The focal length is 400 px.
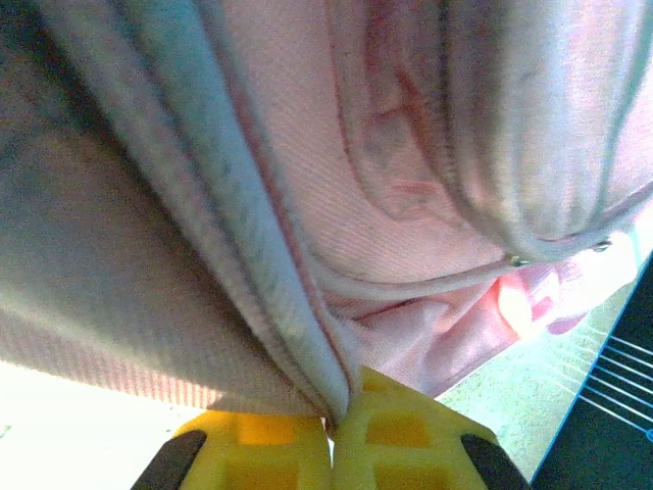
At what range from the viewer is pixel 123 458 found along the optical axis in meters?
0.127

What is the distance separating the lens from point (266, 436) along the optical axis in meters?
0.064

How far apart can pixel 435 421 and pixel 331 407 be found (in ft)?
0.058

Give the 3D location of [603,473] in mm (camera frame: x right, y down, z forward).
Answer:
(396, 326, 562)

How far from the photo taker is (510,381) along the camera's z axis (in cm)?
35.4

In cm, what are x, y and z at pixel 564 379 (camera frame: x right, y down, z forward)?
(29.9, 16.9, 49.3)

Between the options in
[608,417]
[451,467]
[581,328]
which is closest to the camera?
[451,467]

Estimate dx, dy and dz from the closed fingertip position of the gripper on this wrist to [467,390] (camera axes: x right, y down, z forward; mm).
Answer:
(104, 75, 202)

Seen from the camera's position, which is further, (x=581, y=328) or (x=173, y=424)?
(x=581, y=328)

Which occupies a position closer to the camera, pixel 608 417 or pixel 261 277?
pixel 261 277

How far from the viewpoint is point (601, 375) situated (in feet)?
2.028

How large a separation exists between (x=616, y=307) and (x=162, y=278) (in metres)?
0.682

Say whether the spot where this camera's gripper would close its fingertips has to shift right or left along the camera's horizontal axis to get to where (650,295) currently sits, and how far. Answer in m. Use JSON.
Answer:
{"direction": "right", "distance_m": 0.525}

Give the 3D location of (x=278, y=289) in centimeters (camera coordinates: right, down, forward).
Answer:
(-0.8, 0.8, 6.7)

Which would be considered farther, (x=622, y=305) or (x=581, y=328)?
(x=622, y=305)

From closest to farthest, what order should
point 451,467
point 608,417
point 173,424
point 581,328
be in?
point 451,467
point 173,424
point 581,328
point 608,417

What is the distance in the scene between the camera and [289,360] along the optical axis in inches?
2.79

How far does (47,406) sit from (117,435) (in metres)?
0.025

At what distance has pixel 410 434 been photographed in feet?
0.230

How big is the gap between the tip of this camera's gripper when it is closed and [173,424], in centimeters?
7.3

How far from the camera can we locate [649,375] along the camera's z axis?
58.8 centimetres

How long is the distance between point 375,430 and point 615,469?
692 millimetres

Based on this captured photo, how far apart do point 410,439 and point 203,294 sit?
1.75 inches

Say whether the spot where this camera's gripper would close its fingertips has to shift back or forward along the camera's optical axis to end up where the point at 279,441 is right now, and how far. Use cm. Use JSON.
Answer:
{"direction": "back", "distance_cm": 3.0}

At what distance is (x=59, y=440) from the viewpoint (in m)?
0.112

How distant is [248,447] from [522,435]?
0.483 metres

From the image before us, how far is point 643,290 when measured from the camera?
2.121ft
